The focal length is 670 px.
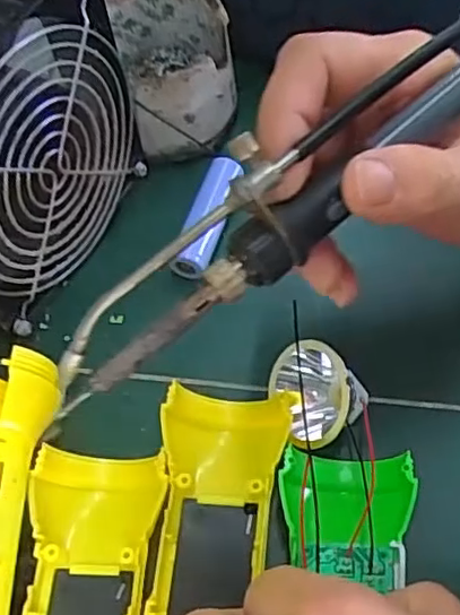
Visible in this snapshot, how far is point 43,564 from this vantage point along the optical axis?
0.830 feet

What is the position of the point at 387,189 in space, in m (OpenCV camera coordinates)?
(0.045, -0.033, 0.191)

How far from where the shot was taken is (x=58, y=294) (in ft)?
1.11

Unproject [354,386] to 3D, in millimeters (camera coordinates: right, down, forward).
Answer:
(53, 34, 281)

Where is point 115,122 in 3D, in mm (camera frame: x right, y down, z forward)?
(-51, -83, 325)

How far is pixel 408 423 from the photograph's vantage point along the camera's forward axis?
28.9cm

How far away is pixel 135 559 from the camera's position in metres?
0.25

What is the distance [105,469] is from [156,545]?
0.04m

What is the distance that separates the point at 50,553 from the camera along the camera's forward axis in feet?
0.83

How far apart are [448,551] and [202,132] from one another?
0.24 m

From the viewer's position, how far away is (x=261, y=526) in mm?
253

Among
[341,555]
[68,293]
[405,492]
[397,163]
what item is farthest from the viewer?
[68,293]

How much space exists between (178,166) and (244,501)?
0.622ft

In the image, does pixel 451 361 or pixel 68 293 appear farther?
pixel 68 293

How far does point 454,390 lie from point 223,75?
196 millimetres

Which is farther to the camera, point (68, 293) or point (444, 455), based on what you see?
point (68, 293)

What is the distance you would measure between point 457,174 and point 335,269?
0.05m

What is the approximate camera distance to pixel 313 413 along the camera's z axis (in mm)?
277

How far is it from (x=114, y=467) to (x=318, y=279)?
4.98 inches

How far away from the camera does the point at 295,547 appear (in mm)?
243

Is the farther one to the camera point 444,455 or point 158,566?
point 444,455

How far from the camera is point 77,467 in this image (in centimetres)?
28.0

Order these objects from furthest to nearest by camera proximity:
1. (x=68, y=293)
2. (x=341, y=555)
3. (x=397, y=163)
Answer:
(x=68, y=293) > (x=341, y=555) > (x=397, y=163)
